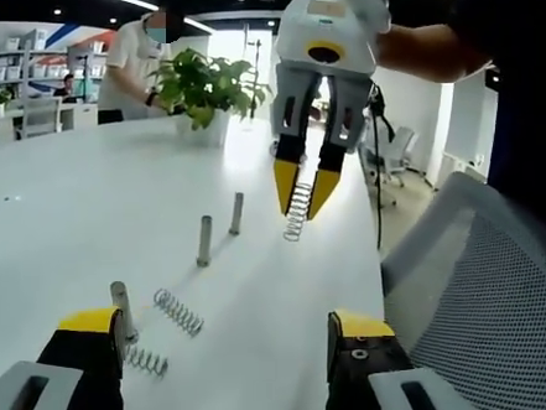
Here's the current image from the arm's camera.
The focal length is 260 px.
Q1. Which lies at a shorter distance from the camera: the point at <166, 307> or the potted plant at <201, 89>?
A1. point at <166, 307>

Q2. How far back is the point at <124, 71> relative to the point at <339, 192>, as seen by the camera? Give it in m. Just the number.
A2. 0.529

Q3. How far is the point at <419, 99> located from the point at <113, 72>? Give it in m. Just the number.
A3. 5.018

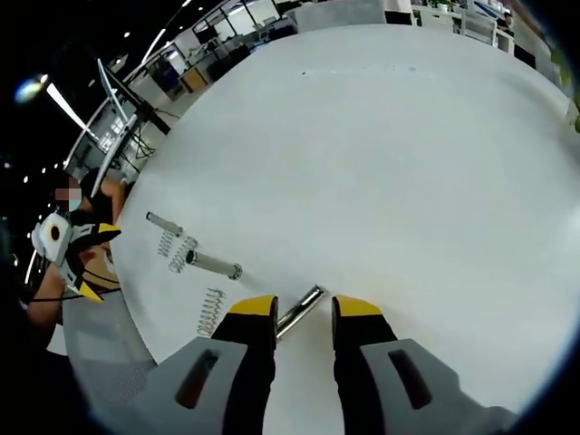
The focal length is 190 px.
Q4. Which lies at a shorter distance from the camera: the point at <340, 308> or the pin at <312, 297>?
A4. point at <340, 308>

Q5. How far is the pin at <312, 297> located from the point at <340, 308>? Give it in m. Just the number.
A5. 0.044

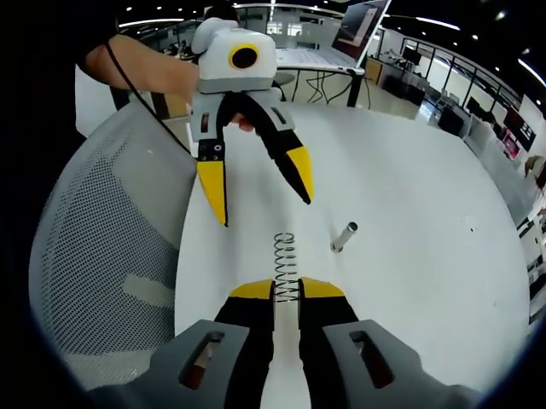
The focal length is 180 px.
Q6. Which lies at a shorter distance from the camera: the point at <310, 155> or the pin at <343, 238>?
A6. pin at <343, 238>

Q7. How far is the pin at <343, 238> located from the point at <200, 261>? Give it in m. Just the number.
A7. 0.176

